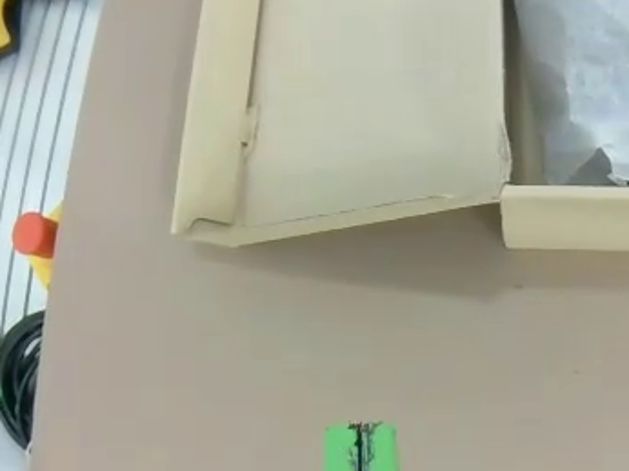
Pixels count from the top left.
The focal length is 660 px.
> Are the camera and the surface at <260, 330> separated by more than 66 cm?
Nope
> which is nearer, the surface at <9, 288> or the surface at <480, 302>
surface at <480, 302>
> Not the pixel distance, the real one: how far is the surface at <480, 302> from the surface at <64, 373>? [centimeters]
30.1
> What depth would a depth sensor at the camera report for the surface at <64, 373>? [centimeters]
45.8
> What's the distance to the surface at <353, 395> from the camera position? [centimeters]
38.9
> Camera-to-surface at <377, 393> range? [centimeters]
38.5
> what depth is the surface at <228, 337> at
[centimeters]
42.3
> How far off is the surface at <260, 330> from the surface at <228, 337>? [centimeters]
2.4
